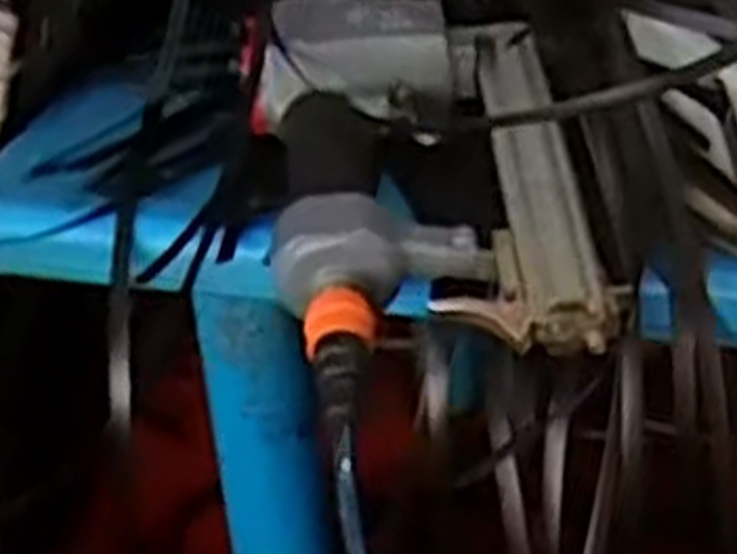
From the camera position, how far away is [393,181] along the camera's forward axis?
27.31 inches

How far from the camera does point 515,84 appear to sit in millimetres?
701

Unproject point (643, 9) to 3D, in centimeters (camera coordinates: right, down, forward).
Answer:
(12.7, -12.3, 65.6)

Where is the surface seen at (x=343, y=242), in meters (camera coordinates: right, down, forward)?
(-0.010, -0.014, 0.598)

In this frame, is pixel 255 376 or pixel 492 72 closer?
pixel 492 72

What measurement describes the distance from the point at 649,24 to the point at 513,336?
0.179 m

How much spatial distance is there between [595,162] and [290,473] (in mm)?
298

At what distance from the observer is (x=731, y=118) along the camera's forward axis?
626mm

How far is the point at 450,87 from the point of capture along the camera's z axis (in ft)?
2.351

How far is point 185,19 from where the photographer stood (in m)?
0.815

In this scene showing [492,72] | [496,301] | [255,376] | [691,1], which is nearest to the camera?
[496,301]

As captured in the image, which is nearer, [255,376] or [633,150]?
[633,150]

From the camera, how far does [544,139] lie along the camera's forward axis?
0.625 meters

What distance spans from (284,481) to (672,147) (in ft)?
1.051

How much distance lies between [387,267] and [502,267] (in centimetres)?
4.9

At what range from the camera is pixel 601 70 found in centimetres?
74.2

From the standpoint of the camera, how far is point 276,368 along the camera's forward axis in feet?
2.562

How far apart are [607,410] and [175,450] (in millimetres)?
793

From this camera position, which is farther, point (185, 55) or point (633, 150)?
point (185, 55)

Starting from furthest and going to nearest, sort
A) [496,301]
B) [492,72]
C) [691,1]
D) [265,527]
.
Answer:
[265,527]
[492,72]
[691,1]
[496,301]

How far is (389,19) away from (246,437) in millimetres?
260

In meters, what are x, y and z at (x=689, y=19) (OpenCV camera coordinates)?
(0.145, -0.116, 0.642)

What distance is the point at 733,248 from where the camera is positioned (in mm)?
606
